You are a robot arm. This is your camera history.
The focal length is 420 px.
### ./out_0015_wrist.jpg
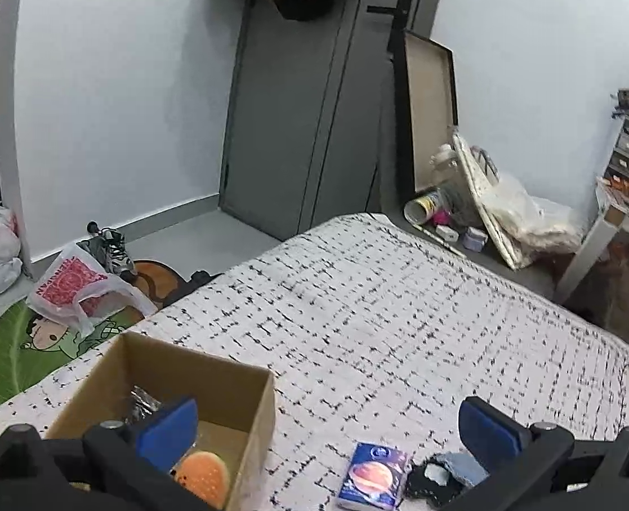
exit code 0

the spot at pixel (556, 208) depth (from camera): 97 centimeters
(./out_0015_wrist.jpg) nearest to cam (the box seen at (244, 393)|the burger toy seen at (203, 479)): The burger toy
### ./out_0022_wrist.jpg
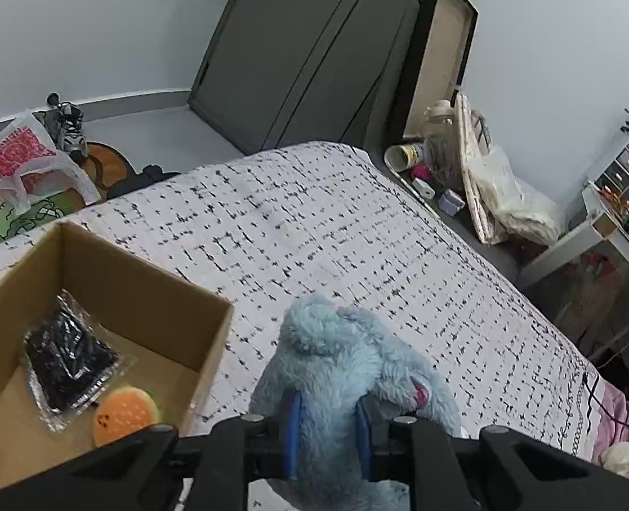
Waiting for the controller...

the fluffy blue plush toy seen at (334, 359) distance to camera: 15 centimeters
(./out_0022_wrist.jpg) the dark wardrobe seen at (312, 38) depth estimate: 133 centimeters
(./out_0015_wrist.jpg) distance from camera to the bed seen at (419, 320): 61 centimeters
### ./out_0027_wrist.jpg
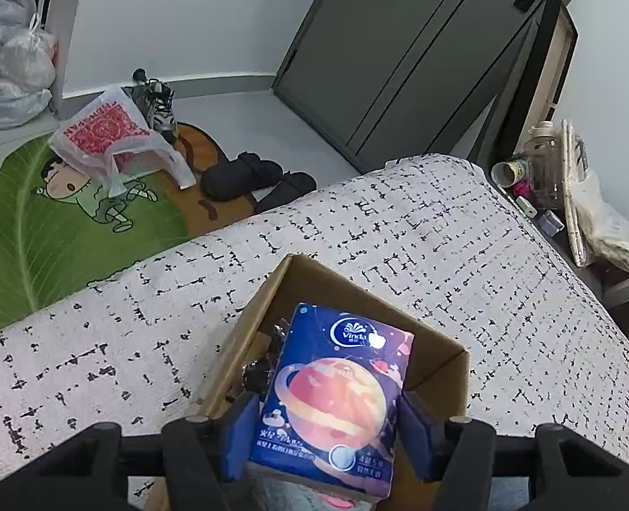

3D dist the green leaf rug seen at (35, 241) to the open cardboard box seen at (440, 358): 87 centimeters
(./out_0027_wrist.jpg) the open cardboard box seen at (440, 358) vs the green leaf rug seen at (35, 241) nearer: The open cardboard box
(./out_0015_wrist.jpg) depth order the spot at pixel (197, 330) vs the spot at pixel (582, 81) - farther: The spot at pixel (582, 81)
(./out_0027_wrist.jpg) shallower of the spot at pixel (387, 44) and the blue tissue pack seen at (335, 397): The blue tissue pack seen at (335, 397)
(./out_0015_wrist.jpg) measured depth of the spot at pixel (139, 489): 6 centimeters
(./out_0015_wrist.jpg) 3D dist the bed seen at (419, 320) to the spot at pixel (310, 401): 24 centimeters
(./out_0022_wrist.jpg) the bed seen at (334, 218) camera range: 61 centimeters
